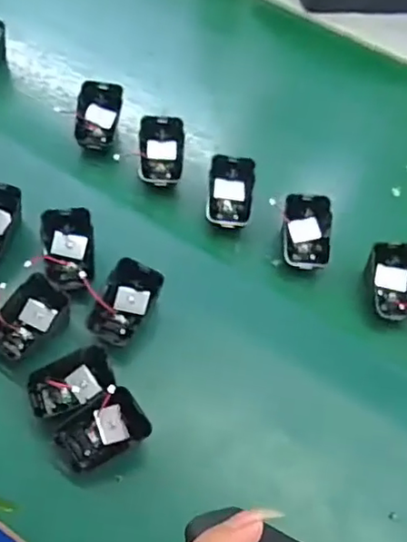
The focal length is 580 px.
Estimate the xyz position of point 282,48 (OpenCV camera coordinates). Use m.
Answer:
(0.114, -0.317, 0.936)

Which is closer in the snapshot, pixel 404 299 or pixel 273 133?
pixel 404 299

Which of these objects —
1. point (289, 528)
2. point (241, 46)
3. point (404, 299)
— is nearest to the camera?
point (289, 528)

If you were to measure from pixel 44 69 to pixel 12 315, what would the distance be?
0.35 metres

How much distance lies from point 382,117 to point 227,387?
600 millimetres

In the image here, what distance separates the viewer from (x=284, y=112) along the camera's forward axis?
983mm

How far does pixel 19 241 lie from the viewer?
54.1 centimetres

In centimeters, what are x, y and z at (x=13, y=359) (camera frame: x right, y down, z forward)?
(-15.3, 7.1, 44.9)

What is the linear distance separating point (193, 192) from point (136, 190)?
5.8 centimetres

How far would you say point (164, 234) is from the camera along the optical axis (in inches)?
22.20

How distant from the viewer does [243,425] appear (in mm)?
472

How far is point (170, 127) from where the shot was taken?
1.981 ft

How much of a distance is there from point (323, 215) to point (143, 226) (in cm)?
16.8

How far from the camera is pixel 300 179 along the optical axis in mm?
1020

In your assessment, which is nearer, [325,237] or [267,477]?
[267,477]

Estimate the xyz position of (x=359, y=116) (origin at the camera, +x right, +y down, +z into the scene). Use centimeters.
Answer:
(23.4, -22.5, 95.2)

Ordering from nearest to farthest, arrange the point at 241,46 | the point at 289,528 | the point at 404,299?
the point at 289,528, the point at 404,299, the point at 241,46

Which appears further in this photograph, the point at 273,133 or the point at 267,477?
the point at 273,133

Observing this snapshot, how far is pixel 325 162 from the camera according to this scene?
1001mm

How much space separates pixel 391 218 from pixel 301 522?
25.16 inches

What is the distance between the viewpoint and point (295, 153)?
3.284ft

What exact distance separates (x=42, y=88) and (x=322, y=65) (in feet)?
1.43

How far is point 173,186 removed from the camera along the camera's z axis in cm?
61.2
